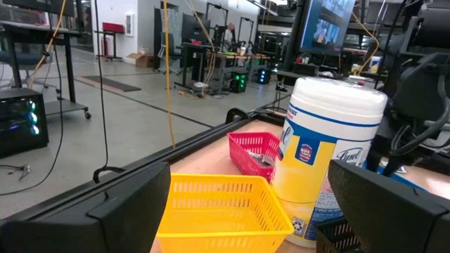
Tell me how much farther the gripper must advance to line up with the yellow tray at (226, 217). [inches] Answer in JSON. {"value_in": 6.6}
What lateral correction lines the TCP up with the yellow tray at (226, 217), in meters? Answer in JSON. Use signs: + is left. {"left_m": 0.012}
